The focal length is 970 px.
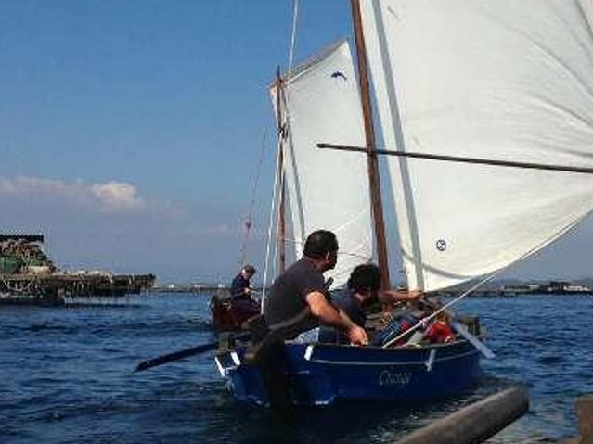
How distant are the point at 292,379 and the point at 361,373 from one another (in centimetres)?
108

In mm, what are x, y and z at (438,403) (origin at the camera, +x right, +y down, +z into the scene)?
(2324, 2980, 15692)

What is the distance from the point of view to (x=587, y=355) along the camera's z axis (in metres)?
28.2

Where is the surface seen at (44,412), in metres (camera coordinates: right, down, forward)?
(-4.07, 3.09, 16.16)

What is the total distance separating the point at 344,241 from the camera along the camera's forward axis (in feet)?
112

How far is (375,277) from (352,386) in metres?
2.06

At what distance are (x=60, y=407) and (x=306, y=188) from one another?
1897 cm

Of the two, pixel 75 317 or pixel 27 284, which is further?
pixel 27 284

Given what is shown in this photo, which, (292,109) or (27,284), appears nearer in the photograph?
(292,109)

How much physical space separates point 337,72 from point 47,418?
66.0 feet

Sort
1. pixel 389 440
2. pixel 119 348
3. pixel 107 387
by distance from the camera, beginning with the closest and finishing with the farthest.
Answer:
1. pixel 389 440
2. pixel 107 387
3. pixel 119 348

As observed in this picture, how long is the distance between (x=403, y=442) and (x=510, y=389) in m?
1.53

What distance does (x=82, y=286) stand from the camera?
79073mm

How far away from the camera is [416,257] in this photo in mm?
17514

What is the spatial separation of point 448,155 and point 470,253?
5.94 feet

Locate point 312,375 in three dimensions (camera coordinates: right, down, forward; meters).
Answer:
(0.23, 2.20, 13.86)

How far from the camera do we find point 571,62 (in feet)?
52.1

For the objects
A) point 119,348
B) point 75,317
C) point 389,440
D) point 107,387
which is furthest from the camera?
point 75,317

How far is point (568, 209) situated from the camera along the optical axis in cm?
1589

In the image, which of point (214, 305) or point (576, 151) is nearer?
point (576, 151)

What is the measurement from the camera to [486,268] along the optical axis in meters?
16.8

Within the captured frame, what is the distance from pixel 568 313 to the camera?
72.1 meters

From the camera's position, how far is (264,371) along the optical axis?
13.8 m
